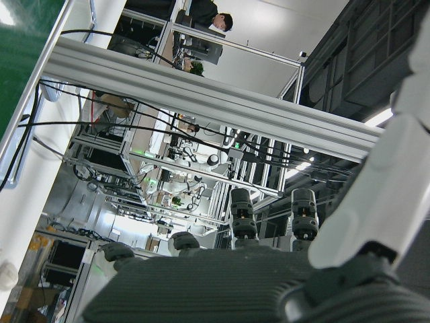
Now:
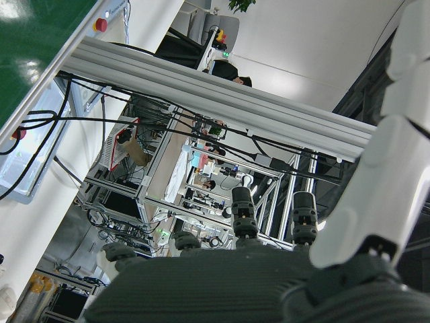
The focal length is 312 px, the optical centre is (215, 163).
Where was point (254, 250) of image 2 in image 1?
on the gripper
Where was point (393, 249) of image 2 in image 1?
on the gripper
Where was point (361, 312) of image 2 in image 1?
on the gripper
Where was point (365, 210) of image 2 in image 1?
on the gripper
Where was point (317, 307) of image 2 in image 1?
on the gripper
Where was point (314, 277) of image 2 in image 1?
on the gripper
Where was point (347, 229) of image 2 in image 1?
on the gripper
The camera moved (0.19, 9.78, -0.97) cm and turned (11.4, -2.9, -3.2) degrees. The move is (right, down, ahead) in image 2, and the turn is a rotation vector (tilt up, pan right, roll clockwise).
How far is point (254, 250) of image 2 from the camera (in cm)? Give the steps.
Match in image 1: it moves with the camera, so can't triangulate
Depth ~ 9.9 cm
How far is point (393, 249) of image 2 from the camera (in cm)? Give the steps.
Match in image 1: it moves with the camera, so can't triangulate
Depth ~ 7.4 cm
